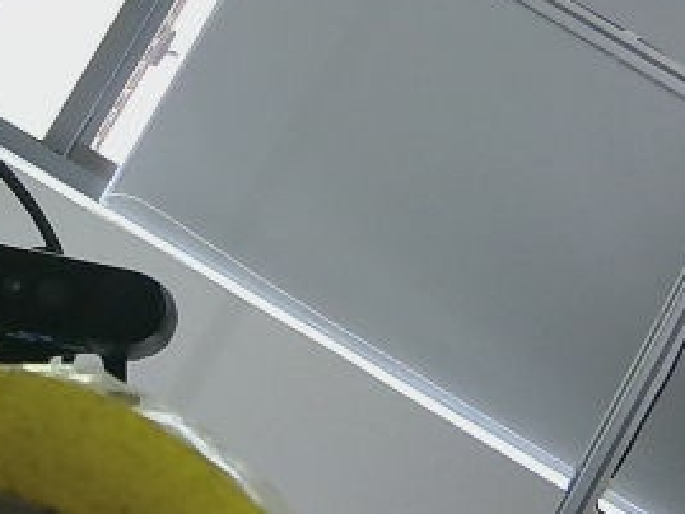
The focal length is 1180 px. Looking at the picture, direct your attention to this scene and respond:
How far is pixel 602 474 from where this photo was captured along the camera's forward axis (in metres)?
1.479

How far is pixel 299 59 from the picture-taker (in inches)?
102.41

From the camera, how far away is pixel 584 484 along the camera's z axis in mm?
1476

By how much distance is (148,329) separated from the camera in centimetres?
33.8

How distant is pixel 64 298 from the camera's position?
33.9 centimetres
